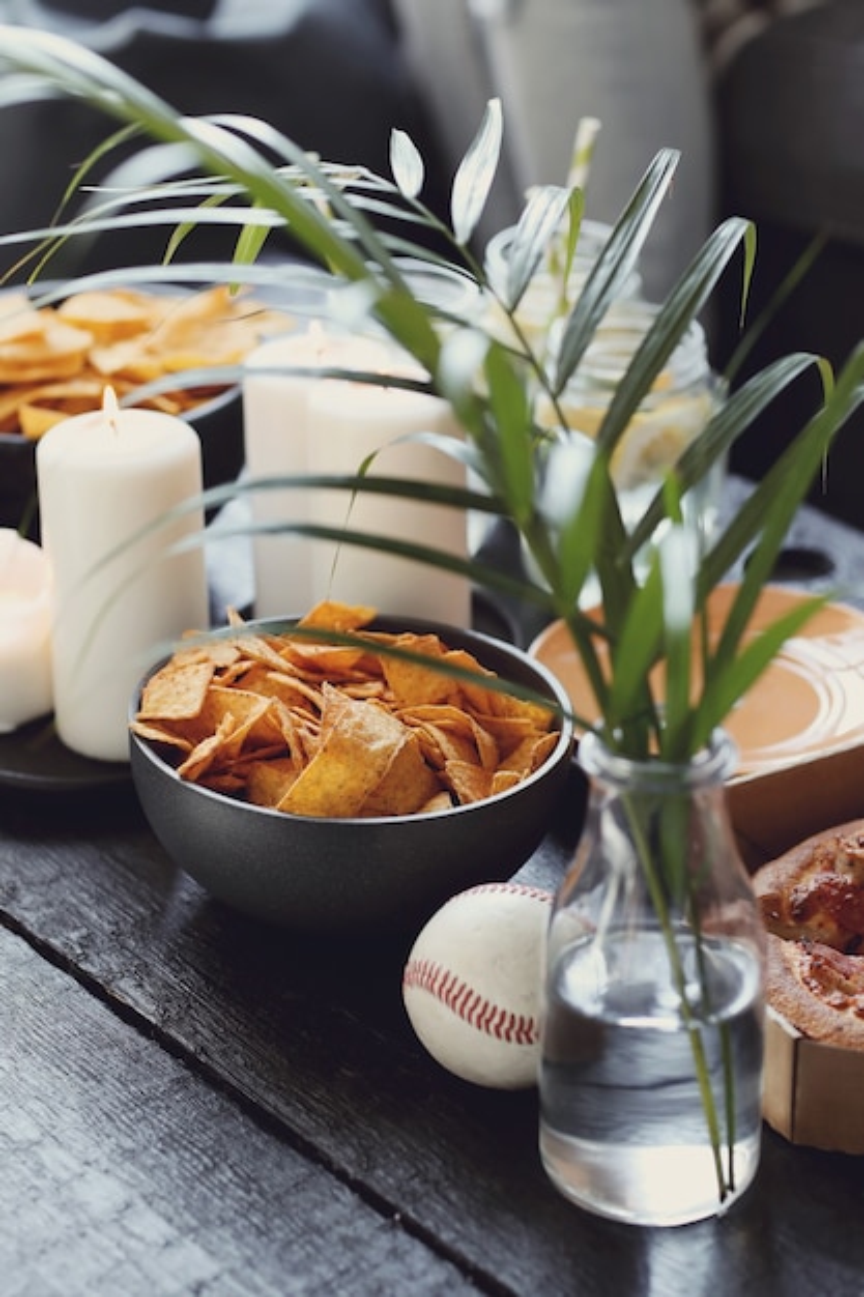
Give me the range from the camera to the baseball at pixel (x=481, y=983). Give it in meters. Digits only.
1.070
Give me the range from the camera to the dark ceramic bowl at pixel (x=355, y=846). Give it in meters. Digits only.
1.107
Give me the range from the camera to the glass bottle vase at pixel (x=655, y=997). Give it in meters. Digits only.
0.988
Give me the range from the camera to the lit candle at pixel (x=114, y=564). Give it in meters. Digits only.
1.261
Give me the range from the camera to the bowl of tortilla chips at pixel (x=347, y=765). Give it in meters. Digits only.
1.116
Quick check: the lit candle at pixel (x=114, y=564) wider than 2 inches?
yes
